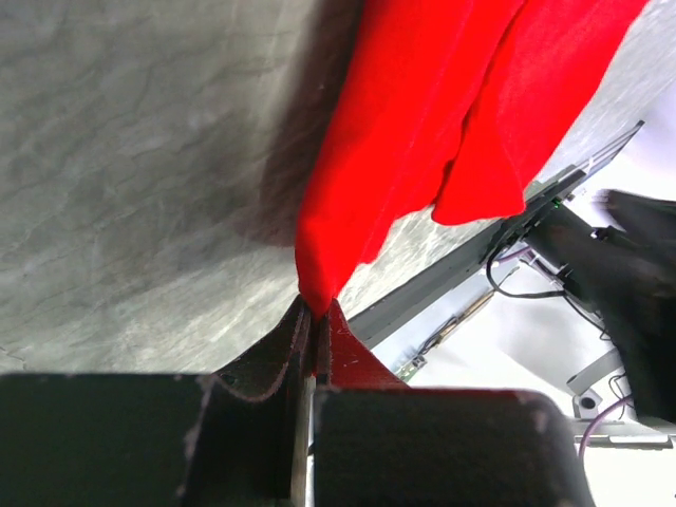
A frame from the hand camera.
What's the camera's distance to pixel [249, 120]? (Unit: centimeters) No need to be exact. Estimated at 11cm.
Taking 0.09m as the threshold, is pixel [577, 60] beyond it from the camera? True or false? true
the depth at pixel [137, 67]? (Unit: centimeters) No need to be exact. The depth is 8cm.
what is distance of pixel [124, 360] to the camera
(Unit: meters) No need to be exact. Maybe 0.15m.
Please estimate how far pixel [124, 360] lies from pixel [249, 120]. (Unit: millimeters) approx 101mm
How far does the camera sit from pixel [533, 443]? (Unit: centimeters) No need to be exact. 3cm.
